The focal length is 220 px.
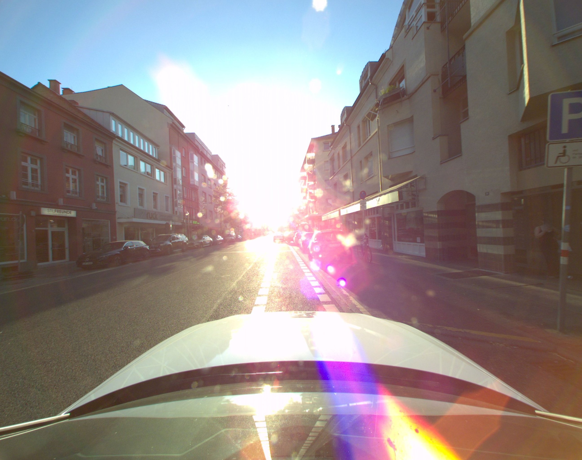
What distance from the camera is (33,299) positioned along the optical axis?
5733 mm

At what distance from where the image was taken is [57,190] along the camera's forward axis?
44.4 ft

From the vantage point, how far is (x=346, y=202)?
20290mm

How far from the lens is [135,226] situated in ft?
65.4

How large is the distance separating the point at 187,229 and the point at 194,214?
12.6 ft

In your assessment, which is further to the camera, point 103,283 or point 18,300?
point 103,283

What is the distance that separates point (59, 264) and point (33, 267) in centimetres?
147

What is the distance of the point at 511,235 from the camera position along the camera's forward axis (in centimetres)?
733

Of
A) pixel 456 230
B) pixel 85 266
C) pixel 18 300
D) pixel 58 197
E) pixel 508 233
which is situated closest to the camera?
pixel 18 300

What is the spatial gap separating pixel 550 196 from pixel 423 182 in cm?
379

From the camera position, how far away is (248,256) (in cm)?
1355

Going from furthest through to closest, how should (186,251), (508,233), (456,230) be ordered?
(186,251) > (456,230) > (508,233)

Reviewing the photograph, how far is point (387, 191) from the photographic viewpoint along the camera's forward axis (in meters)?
10.4

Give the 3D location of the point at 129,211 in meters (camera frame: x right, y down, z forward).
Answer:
(-15.06, -1.53, 19.82)

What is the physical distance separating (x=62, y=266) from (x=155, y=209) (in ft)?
39.4

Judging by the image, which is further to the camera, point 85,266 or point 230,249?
point 230,249

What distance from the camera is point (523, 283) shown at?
5.14m

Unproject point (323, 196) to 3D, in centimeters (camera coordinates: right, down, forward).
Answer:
(467, -513, 3562)

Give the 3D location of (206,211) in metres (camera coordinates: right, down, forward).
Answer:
(-16.53, -3.21, 40.65)

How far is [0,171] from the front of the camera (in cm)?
1081

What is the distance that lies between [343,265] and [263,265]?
3.60 m

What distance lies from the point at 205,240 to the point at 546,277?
1035 inches

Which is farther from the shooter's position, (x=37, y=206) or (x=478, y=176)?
(x=37, y=206)
